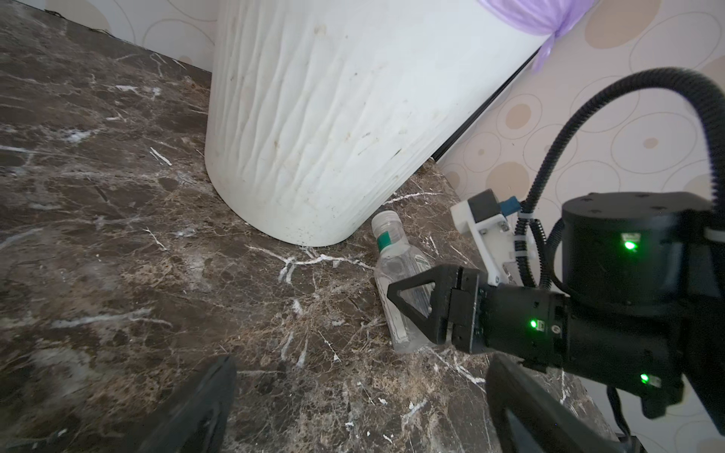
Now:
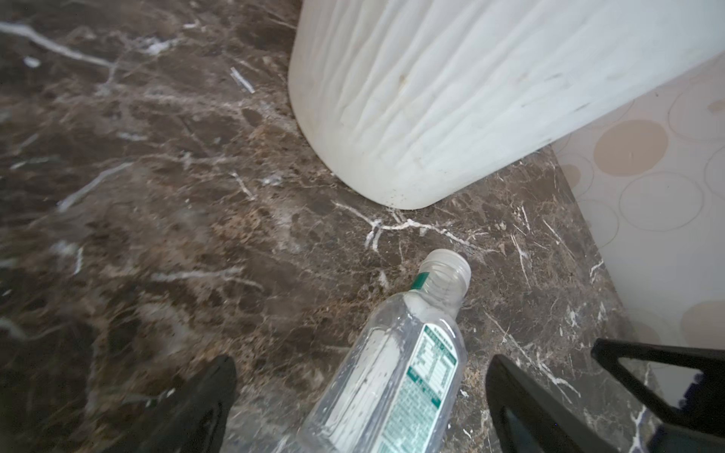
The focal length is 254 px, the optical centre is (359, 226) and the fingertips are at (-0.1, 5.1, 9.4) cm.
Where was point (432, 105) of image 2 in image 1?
[301, 159]
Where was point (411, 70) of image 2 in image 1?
[279, 138]
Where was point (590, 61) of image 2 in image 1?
[382, 124]
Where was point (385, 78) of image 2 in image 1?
[265, 144]
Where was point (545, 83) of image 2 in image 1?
[364, 139]
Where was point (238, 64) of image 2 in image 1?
[157, 144]
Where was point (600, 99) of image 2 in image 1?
[406, 146]
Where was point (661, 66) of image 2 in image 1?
[426, 124]
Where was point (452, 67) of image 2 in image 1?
[304, 133]
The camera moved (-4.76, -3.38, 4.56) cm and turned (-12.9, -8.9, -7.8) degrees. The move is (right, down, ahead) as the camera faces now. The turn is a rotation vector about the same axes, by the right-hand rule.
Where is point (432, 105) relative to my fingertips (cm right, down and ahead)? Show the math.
In image 1: (301, 159)
Lens distortion: small
With the camera's turn undone = (301, 159) rotated by (12.9, 8.9, 7.8) degrees = (352, 90)
Shift in x = 352 - 432 = -80 px
Pixels from centre = 352 - 359 = -7 px
Depth = (focal length * move right - pixels from centre * move ahead) / shift = (254 * (-4.76) - (-7) * 4.56) / (-80) = (-1209.04 - (-31.92)) / (-80) = -1177.12 / (-80) = 14.7 cm
Right of the camera ~ 4.3 cm
Down from the camera ~ -6.6 cm
Offset = (right, down, depth) - fingertips = (4.3, -6.6, 14.7) - (-0.1, 5.1, 9.4) = (4.4, -11.7, 5.3) cm
Would closing now pinch that exact spot? no
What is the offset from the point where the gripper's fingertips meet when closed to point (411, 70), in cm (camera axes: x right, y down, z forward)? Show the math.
In image 1: (279, 138)
Lens distortion: small
With the camera's turn undone = (279, 138) rotated by (12.9, 8.9, 7.8) degrees = (332, 63)
Shift in x = 332 - 411 = -79 px
Pixels from centre = 332 - 359 = -27 px
Depth = (focal length * move right - pixels from centre * move ahead) / shift = (254 * (-4.76) - (-27) * 4.56) / (-79) = (-1209.04 - (-123.12)) / (-79) = -1085.92 / (-79) = 13.7 cm
Right of the camera ~ 2.8 cm
Down from the camera ~ -7.8 cm
Offset = (right, down, depth) - fingertips = (2.8, -7.8, 13.7) - (-0.1, 5.1, 9.4) = (2.9, -12.9, 4.3) cm
Would closing now pinch that exact spot? no
